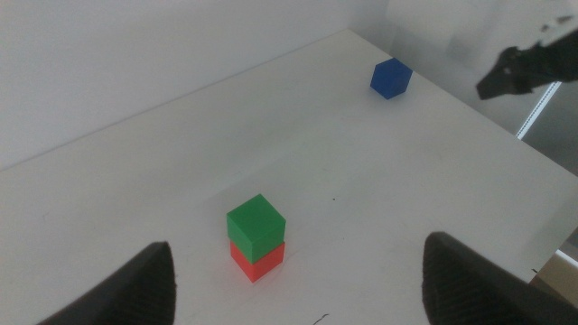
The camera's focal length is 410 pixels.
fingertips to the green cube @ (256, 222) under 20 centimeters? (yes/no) no
